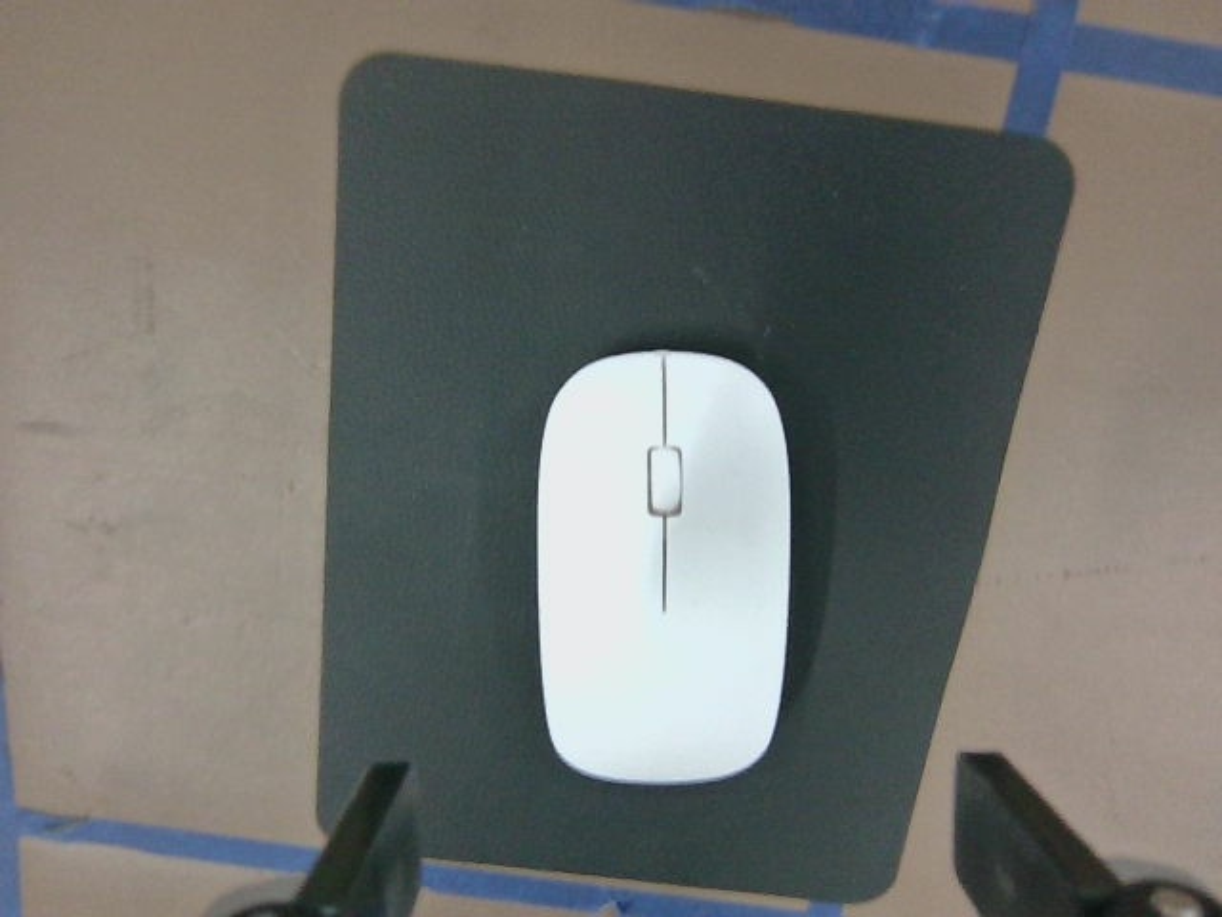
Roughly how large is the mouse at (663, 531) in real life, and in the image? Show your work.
True span ≈ 10.8 cm
Opposite edges: (663, 352), (663, 784)
Span in pixels = 784 - 352 = 432 px
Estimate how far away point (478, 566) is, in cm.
22.5
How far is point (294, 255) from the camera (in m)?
0.204
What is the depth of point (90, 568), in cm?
22.7
